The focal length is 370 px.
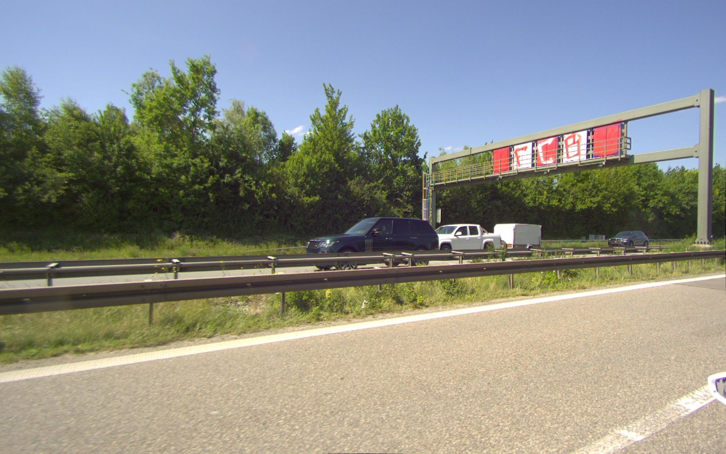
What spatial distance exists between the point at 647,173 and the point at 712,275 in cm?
5858

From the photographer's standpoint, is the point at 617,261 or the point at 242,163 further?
the point at 242,163

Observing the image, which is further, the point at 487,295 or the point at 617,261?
the point at 617,261

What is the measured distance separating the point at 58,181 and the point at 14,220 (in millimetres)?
15335

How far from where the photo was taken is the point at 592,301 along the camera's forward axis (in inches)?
292

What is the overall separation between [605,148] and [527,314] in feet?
67.9

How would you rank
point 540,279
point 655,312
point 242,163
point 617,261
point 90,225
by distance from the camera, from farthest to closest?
point 242,163 → point 90,225 → point 617,261 → point 540,279 → point 655,312

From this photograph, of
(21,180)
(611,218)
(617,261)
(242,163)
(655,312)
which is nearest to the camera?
(655,312)

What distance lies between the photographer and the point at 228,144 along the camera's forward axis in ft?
92.6

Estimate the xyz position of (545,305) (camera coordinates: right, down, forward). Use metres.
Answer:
(3.39, 1.37, 7.04)

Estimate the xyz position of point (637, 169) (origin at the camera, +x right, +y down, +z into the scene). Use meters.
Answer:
(43.91, -9.36, 60.21)

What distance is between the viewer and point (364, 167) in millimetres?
37070

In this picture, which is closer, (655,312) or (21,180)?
(655,312)

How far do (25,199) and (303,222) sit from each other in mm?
17674

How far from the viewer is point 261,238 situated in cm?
2854

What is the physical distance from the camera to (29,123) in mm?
23872

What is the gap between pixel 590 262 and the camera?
1129cm

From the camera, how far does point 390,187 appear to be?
36899 mm

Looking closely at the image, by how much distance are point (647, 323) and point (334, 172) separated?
94.1 feet

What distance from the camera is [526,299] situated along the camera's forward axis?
7581mm

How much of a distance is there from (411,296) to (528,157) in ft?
75.6

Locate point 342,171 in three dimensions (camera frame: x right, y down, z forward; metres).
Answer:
(-2.22, -5.41, 35.70)

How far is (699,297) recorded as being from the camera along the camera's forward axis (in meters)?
7.98
